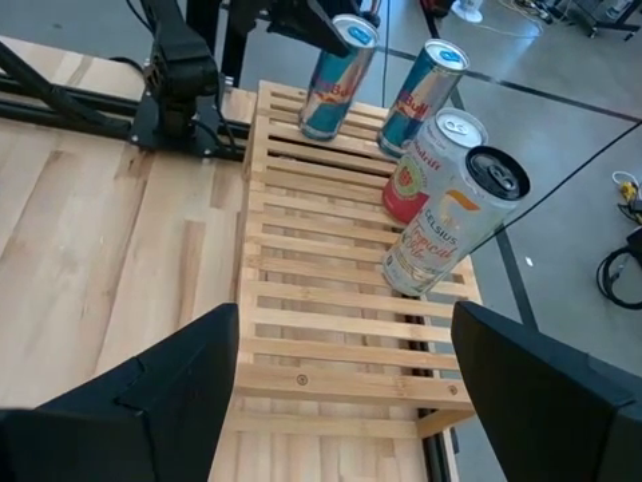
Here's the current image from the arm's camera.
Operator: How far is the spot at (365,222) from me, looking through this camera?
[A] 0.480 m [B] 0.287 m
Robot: A
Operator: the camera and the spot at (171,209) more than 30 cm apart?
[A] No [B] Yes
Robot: B
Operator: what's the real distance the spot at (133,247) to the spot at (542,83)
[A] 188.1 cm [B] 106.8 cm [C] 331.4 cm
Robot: C
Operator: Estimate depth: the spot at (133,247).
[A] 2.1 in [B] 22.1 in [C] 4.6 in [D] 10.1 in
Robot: B
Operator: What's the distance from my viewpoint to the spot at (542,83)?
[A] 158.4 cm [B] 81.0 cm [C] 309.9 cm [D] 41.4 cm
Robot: C
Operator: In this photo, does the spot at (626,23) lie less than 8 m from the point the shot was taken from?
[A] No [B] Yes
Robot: B
